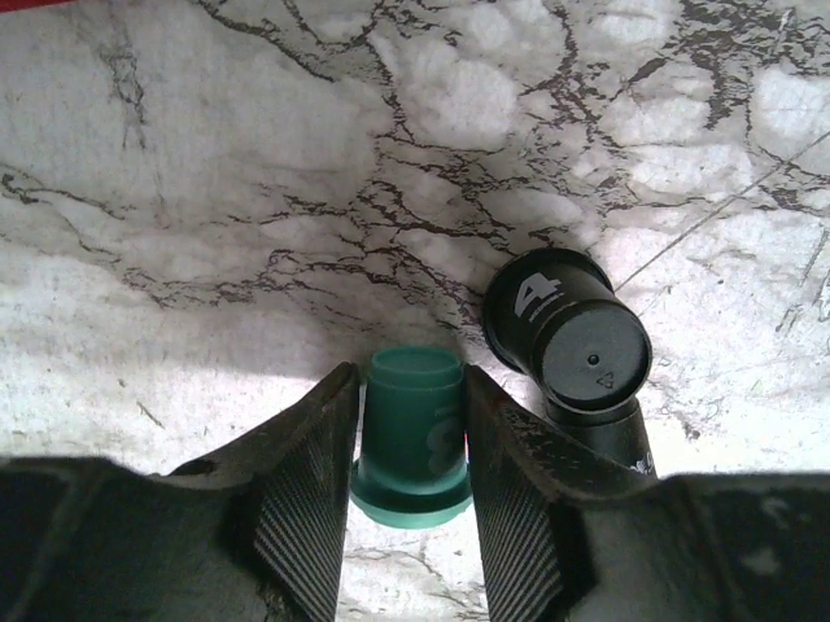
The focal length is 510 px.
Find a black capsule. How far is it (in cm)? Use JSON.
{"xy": [571, 340], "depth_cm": 10.6}
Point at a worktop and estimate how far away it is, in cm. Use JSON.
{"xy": [195, 169], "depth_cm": 12.9}
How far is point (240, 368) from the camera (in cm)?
15.0
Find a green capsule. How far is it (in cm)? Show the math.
Pixel: (413, 447)
Edges: (411, 347), (411, 528)
Size in pixels = 528 - 347 = 181 px
Physical size ≈ 4.8 cm
Depth = focal length * physical size / size in pixels = 510 * 4.8 / 181 = 13.5 cm
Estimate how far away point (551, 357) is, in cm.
10.6
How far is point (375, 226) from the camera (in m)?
0.136
